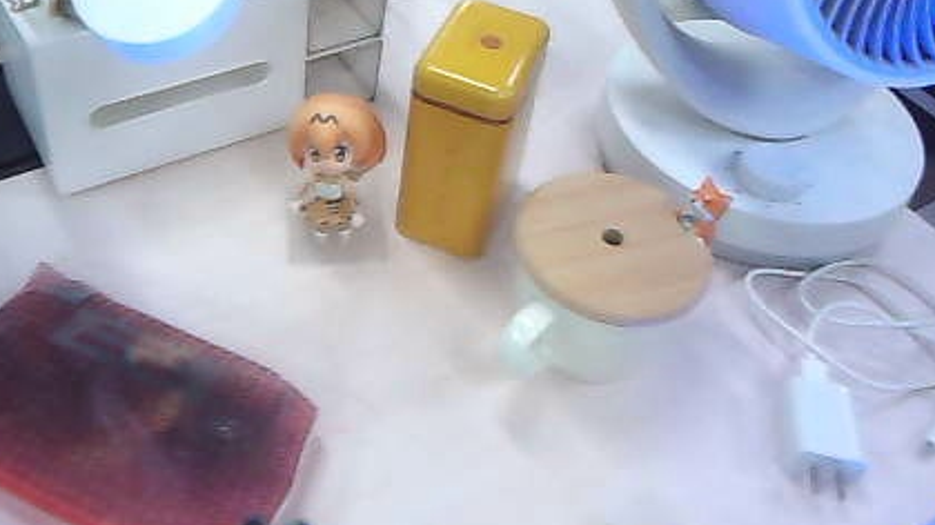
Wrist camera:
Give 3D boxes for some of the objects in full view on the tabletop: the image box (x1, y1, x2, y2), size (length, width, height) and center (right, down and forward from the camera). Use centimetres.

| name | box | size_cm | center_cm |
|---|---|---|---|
| white mug | [501, 298, 657, 383] | [7.8, 2.6, 6.8] | [5.0, 4.8, 55.6] |
| yellow canister | [396, 0, 550, 256] | [7.5, 6.4, 13.6] | [0.1, -7.4, 60.8] |
| anime figurine | [287, 93, 385, 236] | [5.2, 3.4, 9.8] | [-7.9, -4.7, 59.5] |

